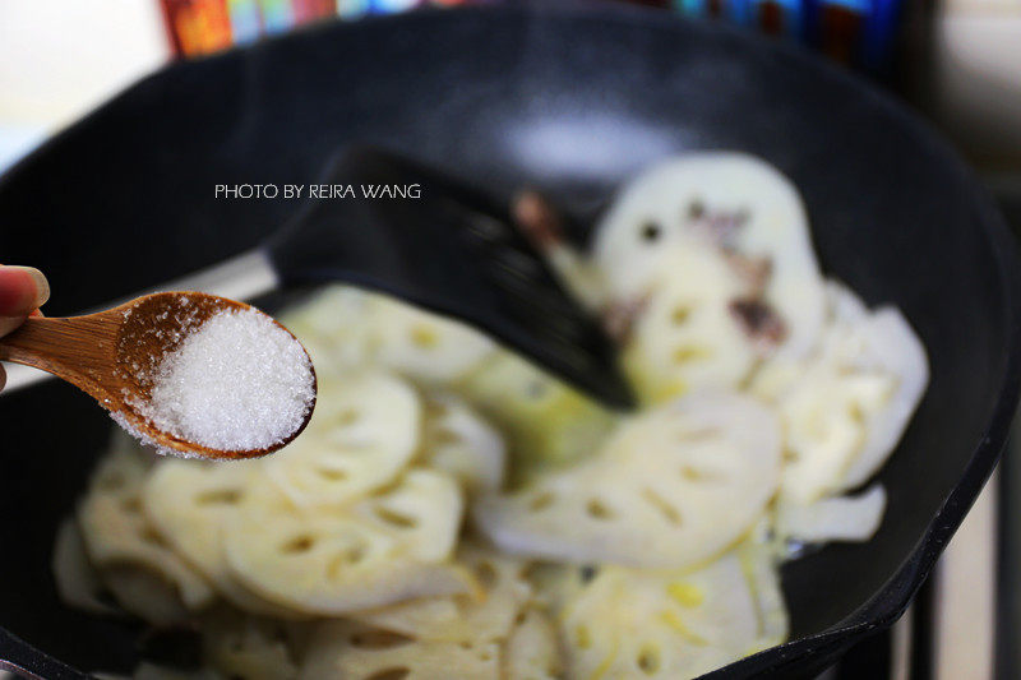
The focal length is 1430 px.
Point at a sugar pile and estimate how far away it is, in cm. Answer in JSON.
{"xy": [232, 384], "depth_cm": 26.7}
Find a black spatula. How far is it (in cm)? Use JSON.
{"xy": [444, 263], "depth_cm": 36.9}
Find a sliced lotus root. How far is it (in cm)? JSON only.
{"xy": [651, 490], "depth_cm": 34.9}
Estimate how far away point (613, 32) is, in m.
0.423
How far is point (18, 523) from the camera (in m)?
0.333
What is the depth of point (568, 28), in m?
0.425
